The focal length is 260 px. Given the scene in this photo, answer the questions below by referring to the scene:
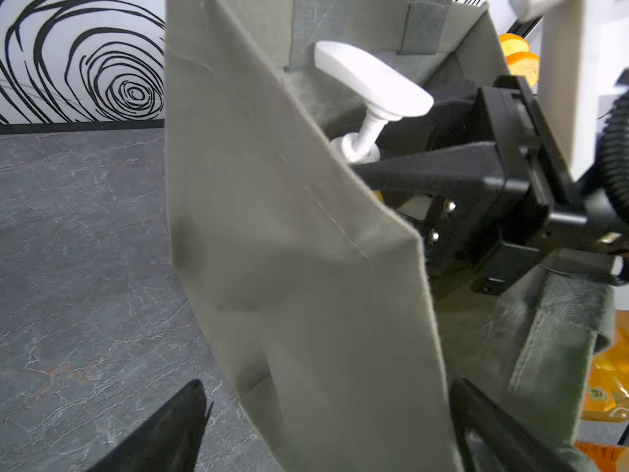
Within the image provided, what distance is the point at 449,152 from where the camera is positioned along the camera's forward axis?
0.371 ft

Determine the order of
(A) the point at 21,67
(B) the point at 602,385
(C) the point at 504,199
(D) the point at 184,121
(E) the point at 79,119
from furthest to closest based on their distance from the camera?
(E) the point at 79,119
(A) the point at 21,67
(B) the point at 602,385
(D) the point at 184,121
(C) the point at 504,199

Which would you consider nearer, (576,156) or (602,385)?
(576,156)

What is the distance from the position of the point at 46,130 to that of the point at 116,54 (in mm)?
134

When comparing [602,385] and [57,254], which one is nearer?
[602,385]

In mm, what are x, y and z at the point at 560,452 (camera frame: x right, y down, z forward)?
(96, 79, 97)

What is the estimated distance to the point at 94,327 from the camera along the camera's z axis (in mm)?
285

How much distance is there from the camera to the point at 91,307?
11.49 inches

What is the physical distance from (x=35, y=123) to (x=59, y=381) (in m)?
0.333

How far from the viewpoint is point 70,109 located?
391 mm

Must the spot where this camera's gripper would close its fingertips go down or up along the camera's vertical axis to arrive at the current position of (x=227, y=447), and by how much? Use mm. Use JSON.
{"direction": "down", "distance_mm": 150}

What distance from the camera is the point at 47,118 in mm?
387

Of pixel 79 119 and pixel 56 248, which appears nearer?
pixel 56 248

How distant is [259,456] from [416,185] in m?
0.303

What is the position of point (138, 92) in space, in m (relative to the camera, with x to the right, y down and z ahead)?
(-0.261, -0.201, 0.410)

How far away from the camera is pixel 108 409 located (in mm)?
260

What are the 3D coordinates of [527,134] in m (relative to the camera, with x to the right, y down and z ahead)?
(0.094, -0.042, 0.112)

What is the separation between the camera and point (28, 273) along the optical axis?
11.40 inches

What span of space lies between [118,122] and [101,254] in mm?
210

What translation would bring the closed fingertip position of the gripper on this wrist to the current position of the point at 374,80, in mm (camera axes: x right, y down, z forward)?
(21, -114, 19)

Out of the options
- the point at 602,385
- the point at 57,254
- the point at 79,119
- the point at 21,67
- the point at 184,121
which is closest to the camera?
the point at 184,121

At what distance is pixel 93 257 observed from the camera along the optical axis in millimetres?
313

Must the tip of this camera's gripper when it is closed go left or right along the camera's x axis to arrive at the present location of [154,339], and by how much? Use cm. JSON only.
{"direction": "left", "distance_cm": 17.7}

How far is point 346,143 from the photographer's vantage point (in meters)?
0.140

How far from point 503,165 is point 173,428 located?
141 millimetres

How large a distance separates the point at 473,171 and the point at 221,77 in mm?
100

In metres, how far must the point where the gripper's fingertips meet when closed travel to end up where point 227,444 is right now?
0.249
